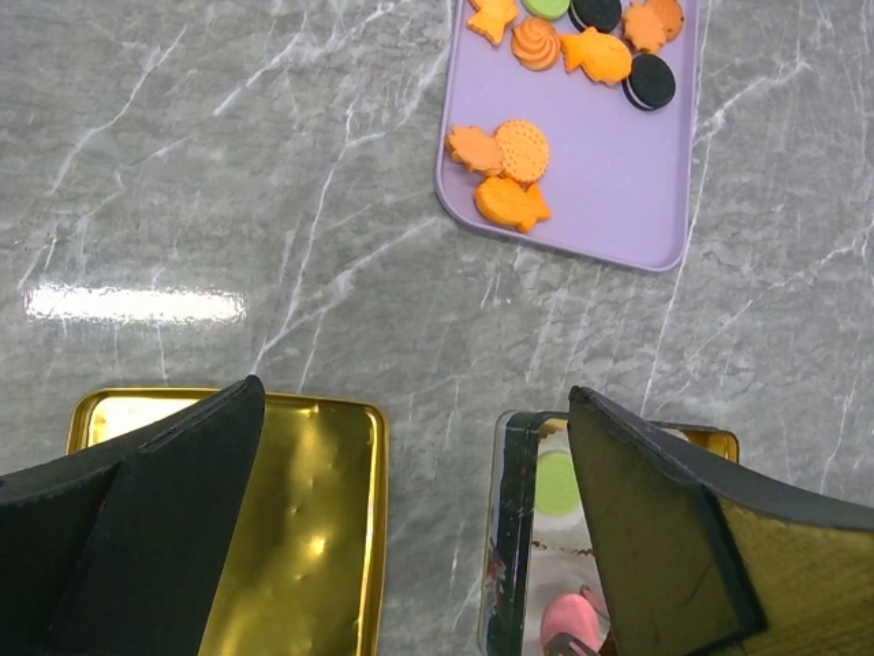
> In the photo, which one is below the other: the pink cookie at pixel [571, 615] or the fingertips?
the pink cookie at pixel [571, 615]
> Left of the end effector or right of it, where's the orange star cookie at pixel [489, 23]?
right
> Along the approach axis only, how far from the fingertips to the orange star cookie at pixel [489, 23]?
roughly 34.6 centimetres
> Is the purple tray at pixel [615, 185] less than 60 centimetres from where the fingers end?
yep
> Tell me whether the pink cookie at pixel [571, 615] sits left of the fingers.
nope
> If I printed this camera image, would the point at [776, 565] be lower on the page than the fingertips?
yep
